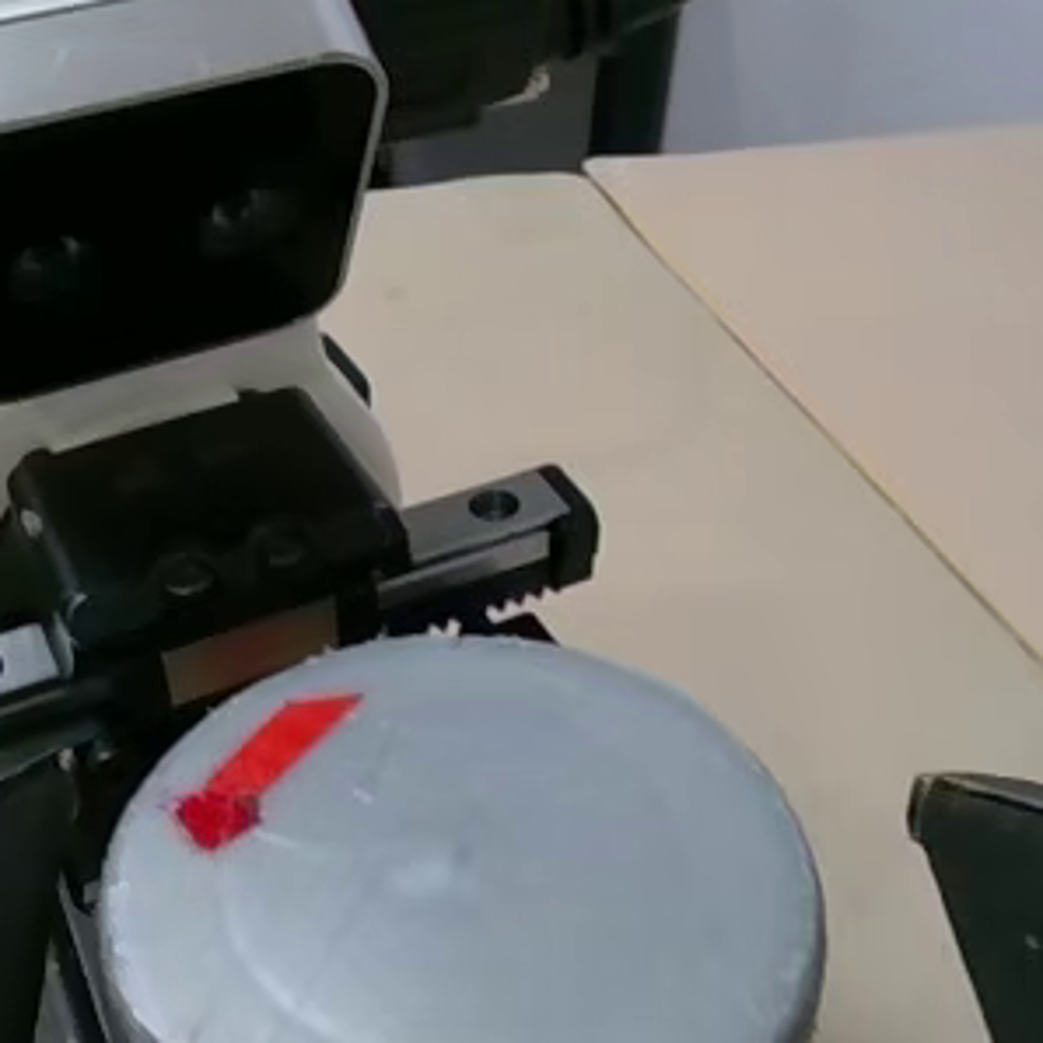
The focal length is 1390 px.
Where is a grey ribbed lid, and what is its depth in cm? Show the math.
Position in the image: (467, 1016)
Edges: (106, 957), (820, 957)
Size in the image = 820 - 106 = 714 px
Physical size ~ 4.6 cm
Distance from the camera = focal length * physical size / size in the image = 1390 * 4.6 / 714 = 9.0 cm
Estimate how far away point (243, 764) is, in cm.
10.3
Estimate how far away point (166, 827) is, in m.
0.10
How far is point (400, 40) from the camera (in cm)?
13.5
